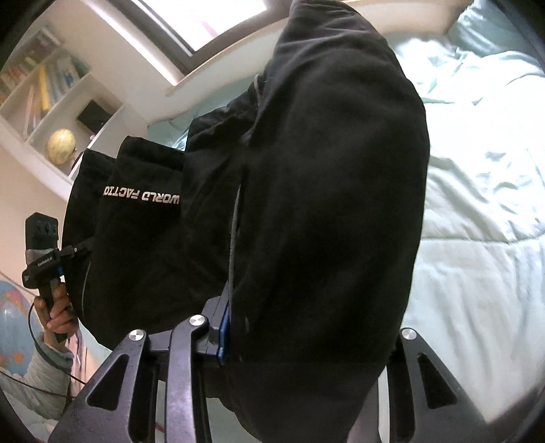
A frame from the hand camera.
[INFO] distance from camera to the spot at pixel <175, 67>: 0.81 m
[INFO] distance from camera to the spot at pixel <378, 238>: 0.07 m
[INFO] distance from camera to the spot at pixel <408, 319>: 0.22 m
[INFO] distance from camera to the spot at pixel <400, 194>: 0.07 m
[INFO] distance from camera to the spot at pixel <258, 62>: 0.68 m
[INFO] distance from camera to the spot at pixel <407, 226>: 0.07 m
